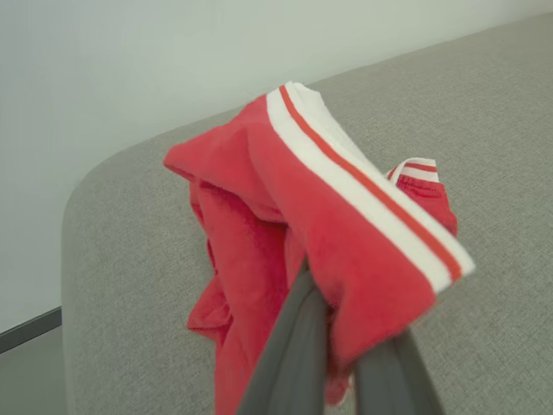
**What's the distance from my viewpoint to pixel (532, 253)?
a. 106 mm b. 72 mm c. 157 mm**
c. 157 mm

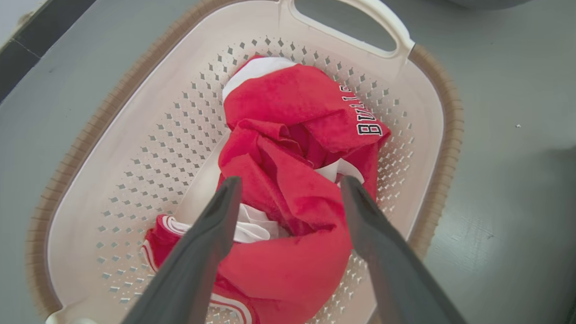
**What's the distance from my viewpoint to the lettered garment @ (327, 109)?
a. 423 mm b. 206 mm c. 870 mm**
b. 206 mm

